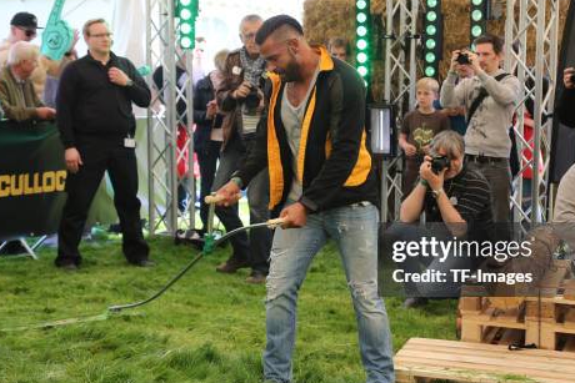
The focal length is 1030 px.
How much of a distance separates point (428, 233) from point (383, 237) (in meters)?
0.24

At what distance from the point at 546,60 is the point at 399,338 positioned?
5573mm

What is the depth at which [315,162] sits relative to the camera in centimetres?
498

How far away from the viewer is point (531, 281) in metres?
5.31

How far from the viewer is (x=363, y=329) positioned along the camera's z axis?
5.04m

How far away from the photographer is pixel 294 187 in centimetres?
516

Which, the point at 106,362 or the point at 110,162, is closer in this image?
the point at 106,362

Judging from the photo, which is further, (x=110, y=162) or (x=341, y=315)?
(x=110, y=162)

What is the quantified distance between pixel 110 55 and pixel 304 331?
3465 millimetres

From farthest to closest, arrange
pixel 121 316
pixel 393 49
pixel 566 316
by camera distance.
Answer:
pixel 393 49 > pixel 121 316 > pixel 566 316

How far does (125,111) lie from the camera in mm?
8997

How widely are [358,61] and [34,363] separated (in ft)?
20.7

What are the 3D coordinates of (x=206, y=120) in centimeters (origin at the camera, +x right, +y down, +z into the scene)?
(-86, -76, 1105)

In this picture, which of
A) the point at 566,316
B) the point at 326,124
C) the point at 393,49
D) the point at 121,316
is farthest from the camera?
the point at 393,49

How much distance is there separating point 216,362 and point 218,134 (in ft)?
14.9

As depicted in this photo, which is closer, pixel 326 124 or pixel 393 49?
pixel 326 124

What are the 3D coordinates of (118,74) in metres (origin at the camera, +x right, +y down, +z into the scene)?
(-1.44, -1.00, 8.83)

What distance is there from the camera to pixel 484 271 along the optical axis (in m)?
5.09

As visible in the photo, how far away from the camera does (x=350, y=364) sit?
593cm

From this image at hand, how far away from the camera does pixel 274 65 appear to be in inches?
196

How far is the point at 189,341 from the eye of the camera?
6.41m

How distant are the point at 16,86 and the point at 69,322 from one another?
3.44m

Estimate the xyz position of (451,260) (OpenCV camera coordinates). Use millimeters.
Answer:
(815, 341, 5119)
